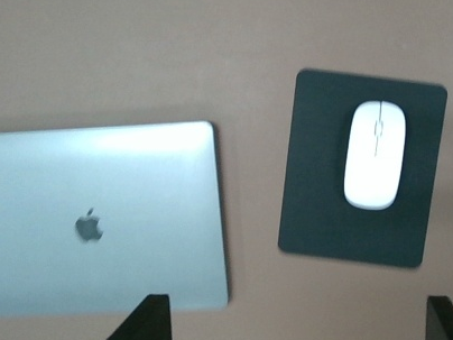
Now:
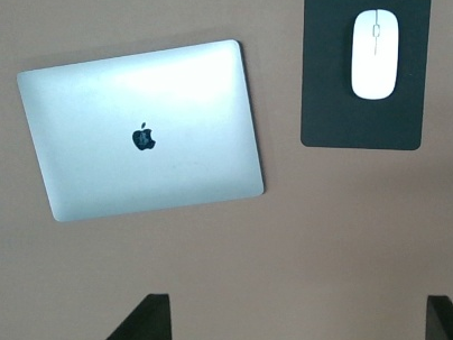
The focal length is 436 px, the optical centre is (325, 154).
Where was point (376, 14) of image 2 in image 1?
[379, 107]
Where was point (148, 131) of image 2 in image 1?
[95, 220]
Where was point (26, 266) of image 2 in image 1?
out of view
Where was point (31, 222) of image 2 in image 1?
out of view
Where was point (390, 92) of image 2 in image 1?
[390, 201]
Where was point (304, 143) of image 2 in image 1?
[282, 250]
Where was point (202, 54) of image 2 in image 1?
[168, 135]
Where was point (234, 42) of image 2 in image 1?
[208, 124]
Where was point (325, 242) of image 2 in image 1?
out of view
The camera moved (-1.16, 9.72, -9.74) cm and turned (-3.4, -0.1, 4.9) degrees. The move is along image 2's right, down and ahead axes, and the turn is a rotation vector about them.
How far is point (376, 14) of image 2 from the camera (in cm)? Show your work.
In image 1: (379, 107)
Lens distortion: small
Corrected for the turn = (379, 107) rotated by (3.4, 0.1, -4.9) degrees = (375, 76)
Shift in y = 76 - 14 = 62 px
Pixels from centre = 76 - 154 = -78 px
Depth = (focal length * move down - pixels from centre * move ahead) / shift = (436 * 9.72 - (-78) * (-9.74)) / 62 = (4237.92 - 759.72) / 62 = 3478.2 / 62 = 56.1 cm
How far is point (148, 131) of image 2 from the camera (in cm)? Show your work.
In image 1: (95, 220)
Lens distortion: small
Corrected for the turn = (95, 220) rotated by (3.4, 0.1, -4.9) degrees = (103, 213)
Shift in y = 213 - 131 = 82 px
Pixels from centre = 213 - 154 = 59 px
Depth = (focal length * move down - pixels from centre * move ahead) / shift = (436 * 9.72 - 59 * (-9.74)) / 82 = (4237.92 - (-574.66)) / 82 = 4812.58 / 82 = 58.7 cm
